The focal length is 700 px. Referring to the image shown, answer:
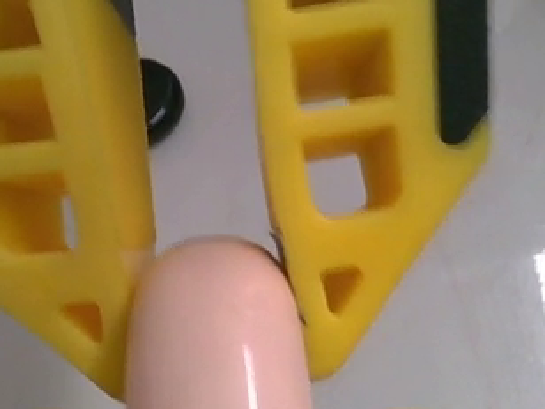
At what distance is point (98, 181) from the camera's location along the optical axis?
0.078 metres

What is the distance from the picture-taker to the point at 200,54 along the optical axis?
368 millimetres

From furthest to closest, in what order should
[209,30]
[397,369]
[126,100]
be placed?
[209,30]
[397,369]
[126,100]

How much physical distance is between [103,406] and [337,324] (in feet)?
0.731

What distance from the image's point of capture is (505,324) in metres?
0.292

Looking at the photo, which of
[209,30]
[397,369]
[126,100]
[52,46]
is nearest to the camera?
[52,46]

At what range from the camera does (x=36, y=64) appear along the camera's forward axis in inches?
2.90

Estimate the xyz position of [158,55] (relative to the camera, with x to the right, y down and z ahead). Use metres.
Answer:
(-0.061, -0.080, 0.369)

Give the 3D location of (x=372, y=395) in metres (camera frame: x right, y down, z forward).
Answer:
(0.039, 0.076, 0.281)

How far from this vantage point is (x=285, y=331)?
0.247ft

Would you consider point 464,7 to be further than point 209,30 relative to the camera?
No

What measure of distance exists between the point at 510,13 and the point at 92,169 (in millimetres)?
336

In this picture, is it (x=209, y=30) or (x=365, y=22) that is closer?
(x=365, y=22)

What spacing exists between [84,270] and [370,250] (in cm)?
3.4

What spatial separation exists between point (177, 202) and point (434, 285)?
0.121 metres

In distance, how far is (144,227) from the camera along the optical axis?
0.096 metres

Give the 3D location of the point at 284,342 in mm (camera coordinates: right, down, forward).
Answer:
(1, 15, 74)

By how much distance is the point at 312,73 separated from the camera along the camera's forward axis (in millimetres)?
86

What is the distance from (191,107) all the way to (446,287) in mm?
151

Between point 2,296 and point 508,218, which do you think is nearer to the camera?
point 2,296

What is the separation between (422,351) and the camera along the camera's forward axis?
0.946ft

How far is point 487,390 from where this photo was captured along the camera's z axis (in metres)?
0.280

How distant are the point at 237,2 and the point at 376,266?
324mm
